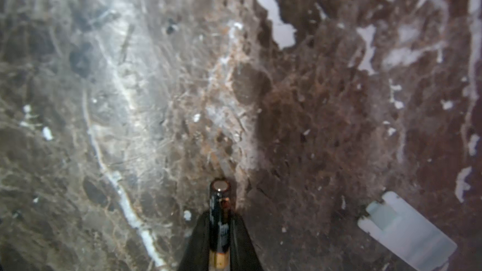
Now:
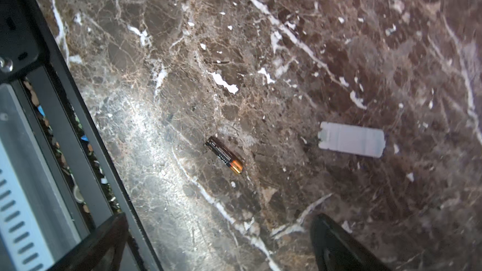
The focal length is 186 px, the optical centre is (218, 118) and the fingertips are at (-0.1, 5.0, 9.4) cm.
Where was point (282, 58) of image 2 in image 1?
[422, 31]
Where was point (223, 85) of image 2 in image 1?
[269, 12]
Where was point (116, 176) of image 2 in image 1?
out of view
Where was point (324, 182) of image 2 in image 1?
[326, 268]
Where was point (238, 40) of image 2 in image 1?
out of view
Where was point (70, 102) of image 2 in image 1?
out of view
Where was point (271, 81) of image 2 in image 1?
[368, 68]
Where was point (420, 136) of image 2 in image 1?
out of view
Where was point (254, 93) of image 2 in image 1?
[320, 73]
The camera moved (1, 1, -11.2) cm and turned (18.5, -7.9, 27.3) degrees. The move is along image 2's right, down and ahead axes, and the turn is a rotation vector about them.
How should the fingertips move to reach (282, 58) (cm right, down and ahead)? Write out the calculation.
In image 1: (422, 31)
Lens distortion: small
Without the rotation = (422, 31) rotated by (-18.5, 7.9, -27.3) degrees = (392, 4)
Parallax in x = 392 - 282 = 110 px
Pixels from centre = 392 - 218 = 174 px
Depth = (focal length · move right - pixels from centre · move ahead) / parallax = (186 · 1 - 174 · (-11.2)) / 110 = (186 - (-1948.8)) / 110 = 2134.8 / 110 = 19.4 cm
Right of the camera ≈ 6.8 cm
Down from the camera ≈ -5.9 cm
From the fingertips = (right, down, depth) - fingertips = (6.8, -5.9, 19.4) - (-0.1, 5.0, 9.4) = (6.9, -10.9, 10.0) cm
Between the fingers? no
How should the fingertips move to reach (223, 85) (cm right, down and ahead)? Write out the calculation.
In image 1: (269, 12)
Lens distortion: small
Without the rotation = (269, 12) rotated by (-18.5, 7.9, -27.3) degrees = (252, 62)
Parallax in x = 252 - 223 = 29 px
Pixels from centre = 252 - 218 = 34 px
Depth = (focal length · move right - pixels from centre · move ahead) / parallax = (186 · 1 - 34 · (-11.2)) / 29 = (186 - (-380.8)) / 29 = 566.8 / 29 = 19.5 cm
Right of the camera ≈ 0.6 cm
Down from the camera ≈ -3.3 cm
From the fingertips = (right, down, depth) - fingertips = (0.6, -3.3, 19.5) - (-0.1, 5.0, 9.4) = (0.7, -8.3, 10.1) cm
Between the fingers? no
